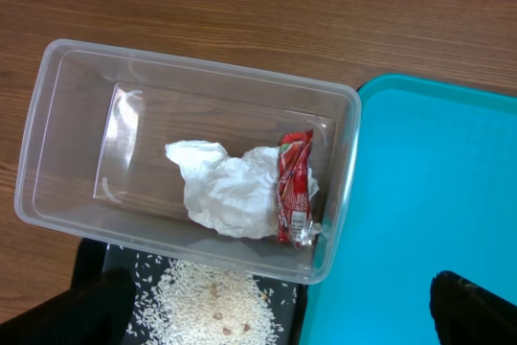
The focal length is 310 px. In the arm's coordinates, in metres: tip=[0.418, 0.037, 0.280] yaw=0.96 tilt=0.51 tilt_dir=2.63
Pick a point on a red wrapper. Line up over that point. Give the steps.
Red wrapper: at (295, 221)
Spot straight below the gripper: (295, 214)
Error right in the picture ≈ -0.001 m
Error up in the picture ≈ -0.008 m
Picture right, in the arm's axes = (cos(yaw), sin(yaw)) = (cos(0.96), sin(0.96)) = (0.574, 0.819)
Picture up, in the arm's axes = (-sin(yaw), cos(yaw)) = (-0.819, 0.574)
Move = error right × picture right + error up × picture up = -0.001 × (0.574, 0.819) + (-0.008) × (-0.819, 0.574) = (0.006, -0.005) m
New position = tip + move = (0.418, 0.037) + (0.006, -0.005) = (0.424, 0.032) m
Distance to move = √(0.006² + (-0.005)²) = 0.008 m
Lined up before the move (within 0.02 m)? 0.008 < 0.02, so yes
